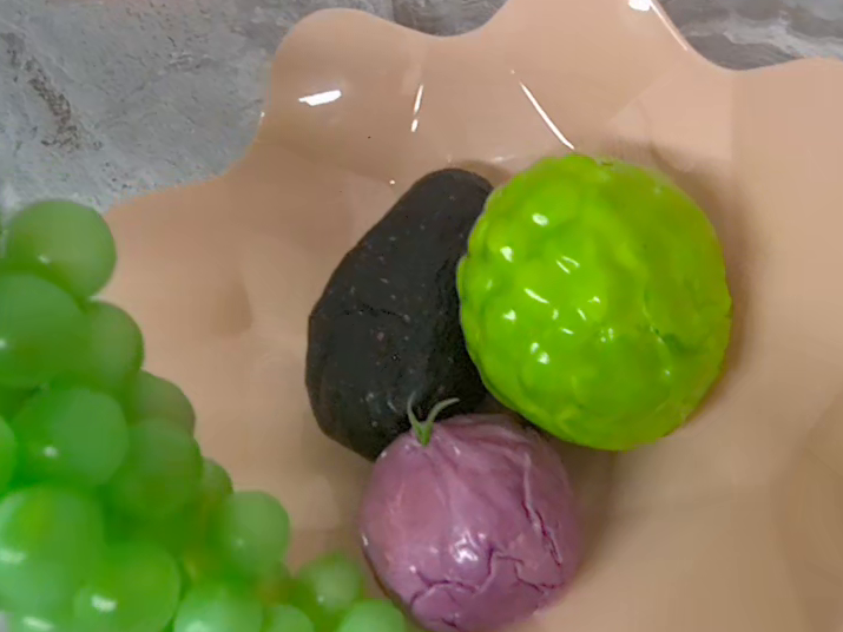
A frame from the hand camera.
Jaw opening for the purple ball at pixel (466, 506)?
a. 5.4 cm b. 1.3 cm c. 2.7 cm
a
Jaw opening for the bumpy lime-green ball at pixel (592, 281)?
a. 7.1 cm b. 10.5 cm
a
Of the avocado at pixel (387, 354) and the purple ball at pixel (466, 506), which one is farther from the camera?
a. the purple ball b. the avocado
b
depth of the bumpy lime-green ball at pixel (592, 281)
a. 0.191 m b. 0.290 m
a
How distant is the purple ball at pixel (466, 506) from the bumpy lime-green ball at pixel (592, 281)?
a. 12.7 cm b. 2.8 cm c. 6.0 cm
c
